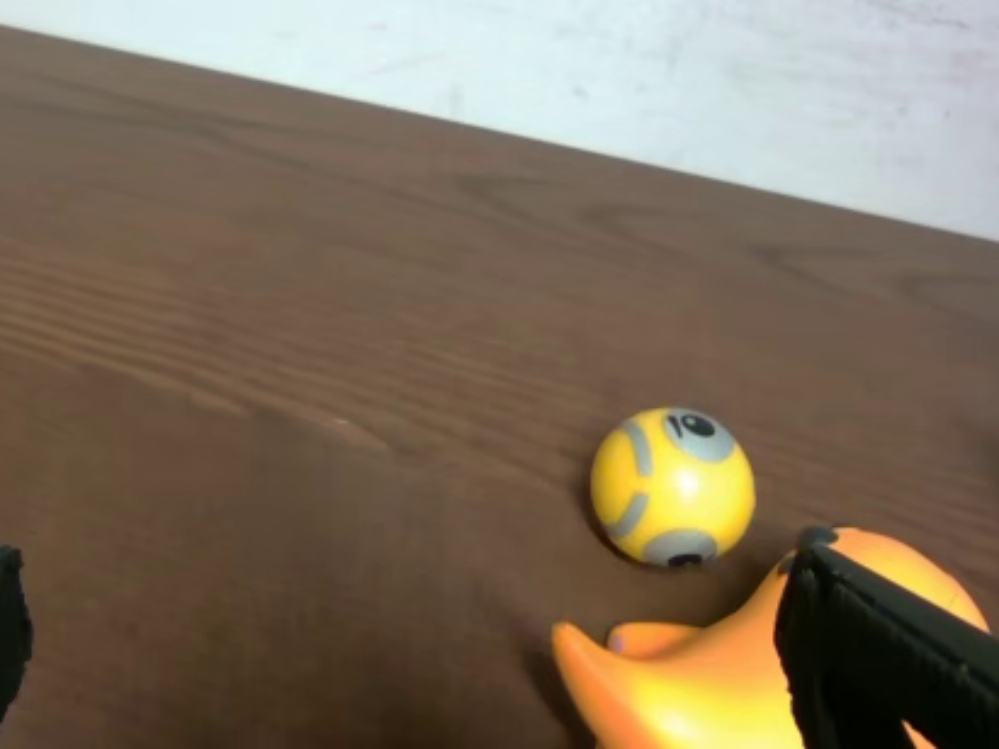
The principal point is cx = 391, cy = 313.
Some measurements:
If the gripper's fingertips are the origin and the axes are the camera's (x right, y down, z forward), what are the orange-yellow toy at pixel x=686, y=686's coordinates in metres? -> (0.077, 0.063, 0.107)
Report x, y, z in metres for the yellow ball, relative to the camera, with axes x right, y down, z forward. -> (0.096, 0.054, 0.273)
